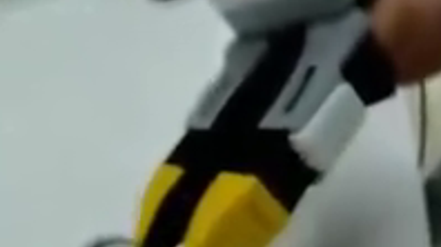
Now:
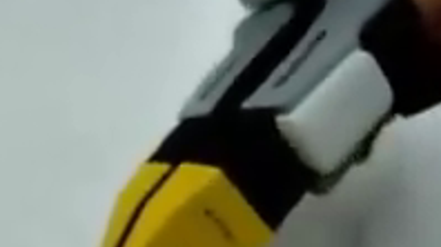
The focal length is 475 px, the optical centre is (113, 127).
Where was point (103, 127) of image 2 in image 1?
[136, 135]
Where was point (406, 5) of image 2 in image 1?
moved
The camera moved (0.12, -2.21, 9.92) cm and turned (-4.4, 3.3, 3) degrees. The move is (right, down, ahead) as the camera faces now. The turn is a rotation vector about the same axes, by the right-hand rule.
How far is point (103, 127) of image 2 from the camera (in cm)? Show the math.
In image 1: (136, 135)
Lens distortion: small
Without the rotation = (136, 135) rotated by (4.4, -3.3, -3) degrees = (108, 98)
Shift in y = 98 - 127 = -29 px
Pixels from centre = 98 - 127 = -29 px
Depth = (focal length · move down - pixels from centre · move ahead) / shift = (475 · (-2.21) - (-29) · 9.92) / (-29) = (-1049.75 - (-287.68)) / (-29) = -762.07 / (-29) = 26.3 cm
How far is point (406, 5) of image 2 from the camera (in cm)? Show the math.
In image 1: it moved, so can't triangulate
Estimated depth ≈ 11.6 cm
